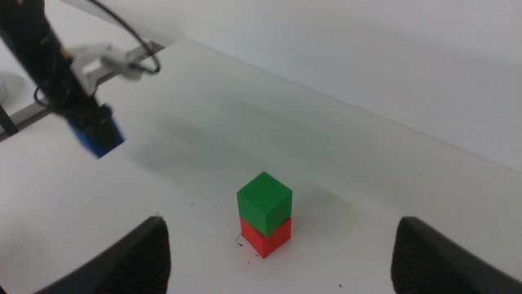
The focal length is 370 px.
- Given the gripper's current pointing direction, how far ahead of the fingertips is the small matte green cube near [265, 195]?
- Roughly 29.9 cm ahead of the tips.
